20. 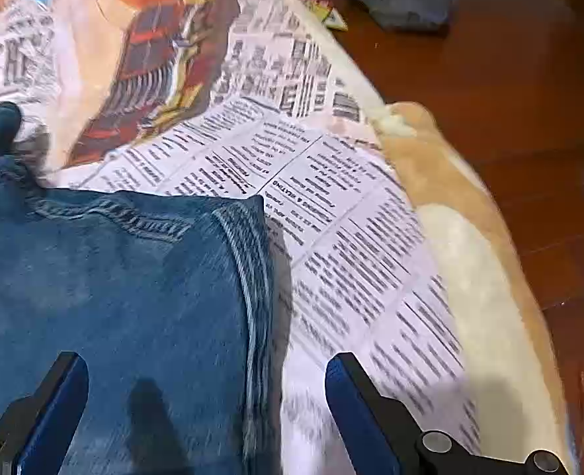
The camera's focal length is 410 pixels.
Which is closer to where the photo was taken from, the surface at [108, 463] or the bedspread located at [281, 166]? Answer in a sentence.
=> The nearer to the camera, of the surface at [108, 463] and the bedspread located at [281, 166], is the surface at [108, 463].
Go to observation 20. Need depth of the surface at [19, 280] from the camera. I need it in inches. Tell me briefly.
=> The surface at [19, 280] is at a depth of 7.1 inches.
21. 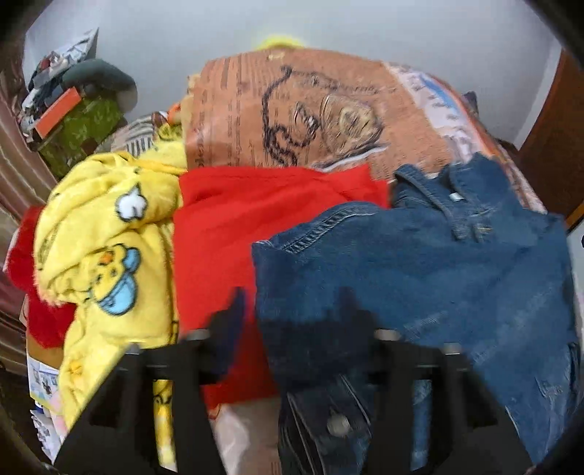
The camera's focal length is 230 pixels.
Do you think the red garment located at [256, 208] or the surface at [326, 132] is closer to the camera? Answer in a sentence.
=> When the red garment located at [256, 208] and the surface at [326, 132] are compared by distance to the camera, the closer is the red garment located at [256, 208].
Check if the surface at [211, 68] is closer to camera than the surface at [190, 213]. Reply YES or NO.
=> NO
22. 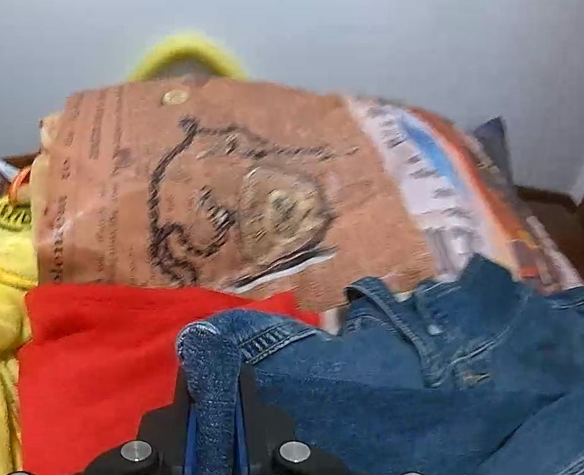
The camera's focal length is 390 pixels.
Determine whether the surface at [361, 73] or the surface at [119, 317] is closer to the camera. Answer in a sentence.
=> Out of the surface at [361, 73] and the surface at [119, 317], closest to the camera is the surface at [119, 317].
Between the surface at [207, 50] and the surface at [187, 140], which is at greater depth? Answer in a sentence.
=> Seen from the camera, of the surface at [207, 50] and the surface at [187, 140] the further one is the surface at [207, 50].
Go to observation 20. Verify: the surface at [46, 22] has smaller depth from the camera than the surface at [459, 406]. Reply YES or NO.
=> NO
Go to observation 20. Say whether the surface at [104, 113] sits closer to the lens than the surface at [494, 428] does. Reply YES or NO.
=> NO
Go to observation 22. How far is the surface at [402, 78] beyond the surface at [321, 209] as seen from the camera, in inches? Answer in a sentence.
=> The additional distance from the camera to the surface at [402, 78], beyond the surface at [321, 209], is 32.4 inches.
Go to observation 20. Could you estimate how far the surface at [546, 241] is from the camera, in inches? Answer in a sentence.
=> The range from the camera to the surface at [546, 241] is 30.2 inches.
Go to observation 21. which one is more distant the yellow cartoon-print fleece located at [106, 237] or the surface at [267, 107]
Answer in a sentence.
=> Of the yellow cartoon-print fleece located at [106, 237] and the surface at [267, 107], the camera is farther from the surface at [267, 107].
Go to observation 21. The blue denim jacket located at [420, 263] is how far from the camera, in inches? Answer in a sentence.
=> The depth at the blue denim jacket located at [420, 263] is 6.5 inches.
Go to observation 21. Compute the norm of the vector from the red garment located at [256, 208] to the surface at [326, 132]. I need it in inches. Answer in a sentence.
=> A straight line from the red garment located at [256, 208] to the surface at [326, 132] would be 7.3 inches long.
